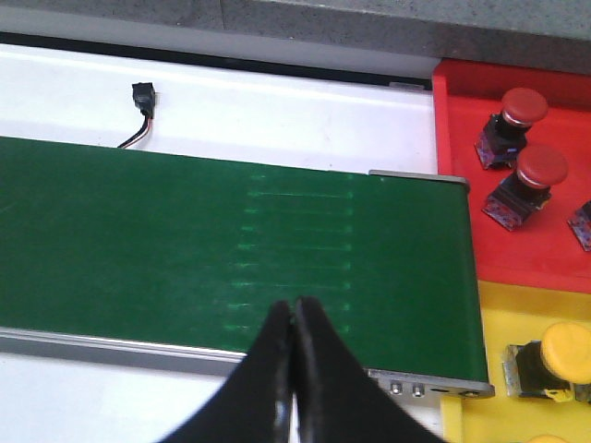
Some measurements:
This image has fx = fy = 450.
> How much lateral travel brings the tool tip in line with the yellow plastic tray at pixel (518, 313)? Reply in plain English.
0.177 metres to the right or so.
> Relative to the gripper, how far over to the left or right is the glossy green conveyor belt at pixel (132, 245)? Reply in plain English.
Should be 0.116 metres to the left.
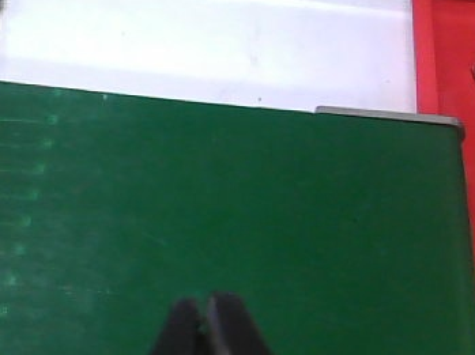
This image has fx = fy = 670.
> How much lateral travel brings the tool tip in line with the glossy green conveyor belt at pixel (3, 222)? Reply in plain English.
0.098 metres to the left or so.
